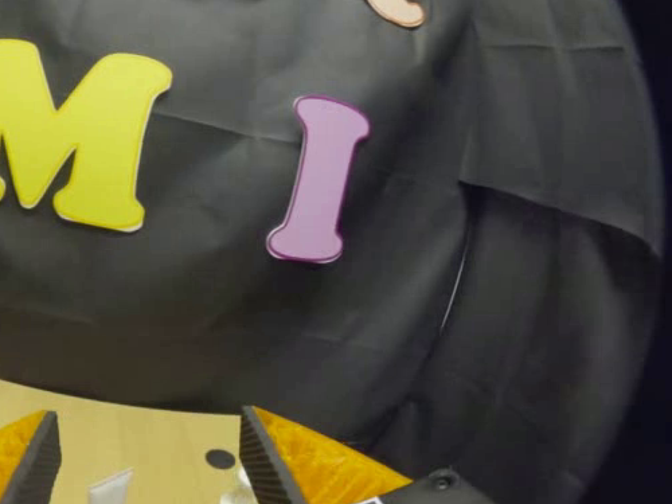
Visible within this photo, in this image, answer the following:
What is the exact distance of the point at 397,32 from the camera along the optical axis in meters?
0.84

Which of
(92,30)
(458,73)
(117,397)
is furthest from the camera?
(458,73)

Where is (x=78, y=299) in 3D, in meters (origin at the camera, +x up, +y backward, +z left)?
(-0.092, -0.647, 0.426)

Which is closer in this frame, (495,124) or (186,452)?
(186,452)

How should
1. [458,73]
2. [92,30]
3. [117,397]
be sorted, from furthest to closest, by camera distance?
[458,73] → [117,397] → [92,30]

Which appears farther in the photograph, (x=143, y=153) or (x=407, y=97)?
(x=407, y=97)

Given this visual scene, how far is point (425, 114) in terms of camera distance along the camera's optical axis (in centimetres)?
93.3

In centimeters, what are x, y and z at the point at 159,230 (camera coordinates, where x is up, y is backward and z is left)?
(4.2, -67.7, 28.5)

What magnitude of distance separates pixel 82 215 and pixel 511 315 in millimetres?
913

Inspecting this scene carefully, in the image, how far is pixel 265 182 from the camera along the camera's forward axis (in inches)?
28.90

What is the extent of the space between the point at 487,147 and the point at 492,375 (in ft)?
1.89

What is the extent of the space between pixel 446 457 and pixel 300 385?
0.45 meters

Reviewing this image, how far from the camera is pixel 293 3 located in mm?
728

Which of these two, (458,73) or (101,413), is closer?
(101,413)

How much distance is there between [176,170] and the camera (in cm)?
67.5

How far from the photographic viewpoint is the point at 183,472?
2.025 ft

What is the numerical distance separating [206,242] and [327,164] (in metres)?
0.27

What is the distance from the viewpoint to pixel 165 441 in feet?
2.23

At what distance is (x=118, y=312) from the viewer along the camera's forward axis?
26.69 inches

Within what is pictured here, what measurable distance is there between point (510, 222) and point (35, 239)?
994mm

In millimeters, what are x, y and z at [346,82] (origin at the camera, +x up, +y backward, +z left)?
(355, -794, -44)

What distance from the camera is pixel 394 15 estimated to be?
0.85 m

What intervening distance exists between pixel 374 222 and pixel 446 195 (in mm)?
228
